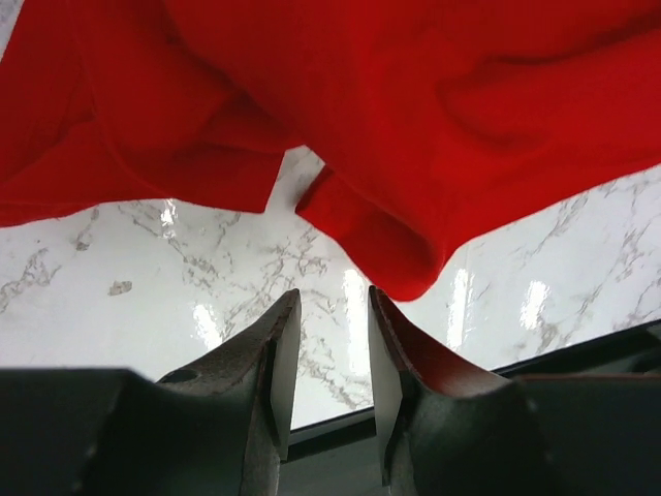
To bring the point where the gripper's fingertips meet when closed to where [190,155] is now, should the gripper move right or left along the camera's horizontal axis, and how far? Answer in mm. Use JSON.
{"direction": "left", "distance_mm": 44}

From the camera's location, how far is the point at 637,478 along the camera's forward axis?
2.9 centimetres

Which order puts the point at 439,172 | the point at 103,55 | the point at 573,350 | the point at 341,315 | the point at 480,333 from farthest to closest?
the point at 573,350, the point at 480,333, the point at 341,315, the point at 439,172, the point at 103,55

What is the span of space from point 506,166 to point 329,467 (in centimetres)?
24.3

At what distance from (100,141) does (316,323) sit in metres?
0.135

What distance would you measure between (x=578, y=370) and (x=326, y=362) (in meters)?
0.217

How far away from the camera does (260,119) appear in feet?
0.418

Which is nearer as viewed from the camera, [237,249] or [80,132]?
[80,132]

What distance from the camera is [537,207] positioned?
0.682 ft

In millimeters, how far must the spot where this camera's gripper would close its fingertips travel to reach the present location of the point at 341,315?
71

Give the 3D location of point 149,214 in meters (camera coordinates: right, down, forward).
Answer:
(-0.074, -0.014, 0.160)

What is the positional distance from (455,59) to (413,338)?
0.325 ft

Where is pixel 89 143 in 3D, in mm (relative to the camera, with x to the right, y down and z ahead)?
(-73, -32, 119)

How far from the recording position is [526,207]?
206 mm

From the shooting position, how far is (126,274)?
0.171 meters

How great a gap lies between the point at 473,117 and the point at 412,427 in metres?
0.124

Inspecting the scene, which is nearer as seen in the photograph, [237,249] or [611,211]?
[237,249]

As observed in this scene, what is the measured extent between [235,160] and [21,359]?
0.142m

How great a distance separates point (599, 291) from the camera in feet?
0.883

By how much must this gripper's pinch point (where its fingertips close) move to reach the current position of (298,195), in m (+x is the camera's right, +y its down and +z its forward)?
(-0.014, -0.042, 0.023)

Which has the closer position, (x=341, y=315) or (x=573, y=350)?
(x=341, y=315)

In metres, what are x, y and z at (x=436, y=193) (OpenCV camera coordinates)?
(0.043, -0.024, 0.175)

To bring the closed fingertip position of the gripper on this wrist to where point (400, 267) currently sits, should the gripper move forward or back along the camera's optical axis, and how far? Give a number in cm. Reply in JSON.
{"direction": "forward", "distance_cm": 2.8}

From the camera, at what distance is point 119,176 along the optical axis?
120 millimetres

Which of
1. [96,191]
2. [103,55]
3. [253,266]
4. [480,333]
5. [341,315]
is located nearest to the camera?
[103,55]

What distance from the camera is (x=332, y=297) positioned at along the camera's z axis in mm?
208

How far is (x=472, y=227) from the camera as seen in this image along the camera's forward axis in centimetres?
20.3
